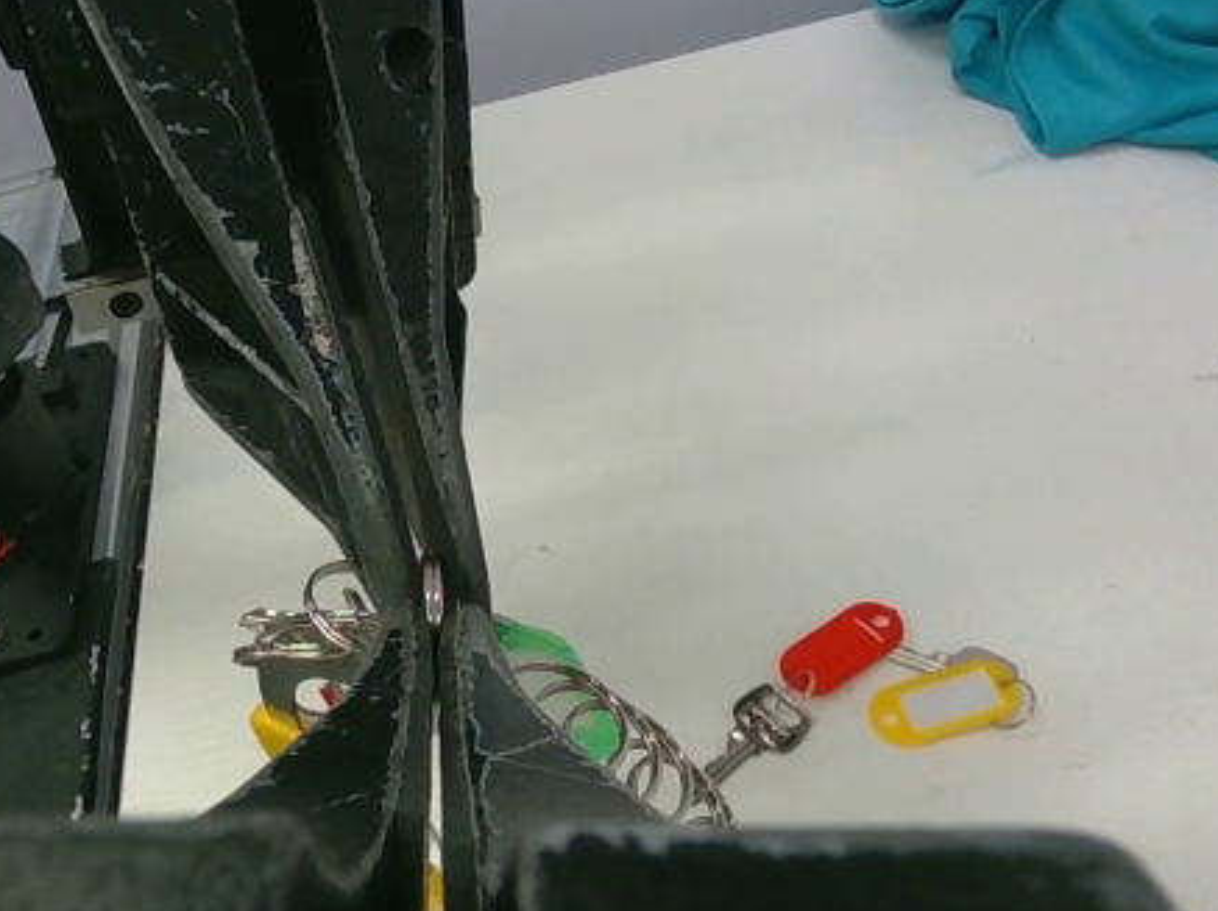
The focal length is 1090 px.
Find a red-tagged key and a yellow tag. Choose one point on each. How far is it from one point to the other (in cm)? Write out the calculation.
Red-tagged key: at (859, 636), depth ≈ 38.1 cm
Yellow tag: at (976, 695), depth ≈ 35.8 cm
Gap across the image ≈ 3.5 cm
Depth gap = 38.1 − 35.8 = 2.3 cm
Total distance = √(gap across the image² + depth gap²) = √(3.5² + 2.3²) = 4.2 cm
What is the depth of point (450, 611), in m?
0.144
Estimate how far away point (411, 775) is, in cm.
8.8
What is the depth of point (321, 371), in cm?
14.9
